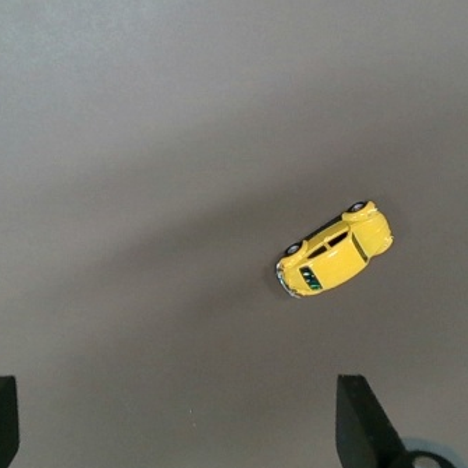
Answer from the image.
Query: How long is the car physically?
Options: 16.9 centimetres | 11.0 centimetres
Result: 11.0 centimetres
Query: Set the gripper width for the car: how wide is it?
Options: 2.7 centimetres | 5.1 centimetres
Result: 5.1 centimetres
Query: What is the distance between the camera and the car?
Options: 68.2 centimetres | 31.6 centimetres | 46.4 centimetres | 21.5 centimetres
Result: 46.4 centimetres
